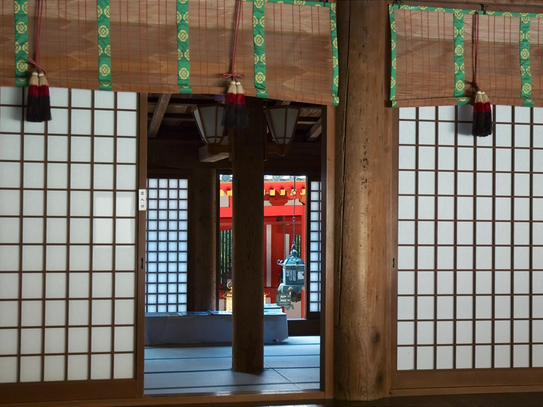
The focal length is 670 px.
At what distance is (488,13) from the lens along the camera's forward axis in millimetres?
4414

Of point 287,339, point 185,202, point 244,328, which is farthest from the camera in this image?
point 185,202

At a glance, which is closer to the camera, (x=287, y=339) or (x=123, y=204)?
(x=123, y=204)

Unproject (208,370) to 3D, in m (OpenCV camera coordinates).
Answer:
(-0.55, 1.46, 5.78)

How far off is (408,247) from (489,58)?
1.36 meters

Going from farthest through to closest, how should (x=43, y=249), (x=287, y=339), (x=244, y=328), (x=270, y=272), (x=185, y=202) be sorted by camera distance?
(x=270, y=272) > (x=185, y=202) > (x=287, y=339) > (x=244, y=328) > (x=43, y=249)

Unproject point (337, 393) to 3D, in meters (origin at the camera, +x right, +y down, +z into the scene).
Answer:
(0.42, 1.21, 4.24)

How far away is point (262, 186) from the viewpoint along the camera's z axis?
5976 mm

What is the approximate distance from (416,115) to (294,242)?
8.51m

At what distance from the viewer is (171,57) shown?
3993mm

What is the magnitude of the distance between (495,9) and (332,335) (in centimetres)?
241

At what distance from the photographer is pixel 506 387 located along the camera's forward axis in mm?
4472

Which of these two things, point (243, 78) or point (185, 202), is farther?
point (185, 202)

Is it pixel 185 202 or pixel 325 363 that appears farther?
pixel 185 202

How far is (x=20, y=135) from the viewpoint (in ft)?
12.9

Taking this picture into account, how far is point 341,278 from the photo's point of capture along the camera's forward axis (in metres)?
4.23

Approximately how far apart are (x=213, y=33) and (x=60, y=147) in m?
1.16

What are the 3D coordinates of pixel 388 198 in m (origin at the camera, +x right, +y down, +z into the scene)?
(0.75, -0.03, 4.31)

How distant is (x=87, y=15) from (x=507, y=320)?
3.36m

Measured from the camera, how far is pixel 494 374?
448 centimetres

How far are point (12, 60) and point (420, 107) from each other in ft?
8.33

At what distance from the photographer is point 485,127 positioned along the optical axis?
424cm

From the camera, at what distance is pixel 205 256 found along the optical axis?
9367mm
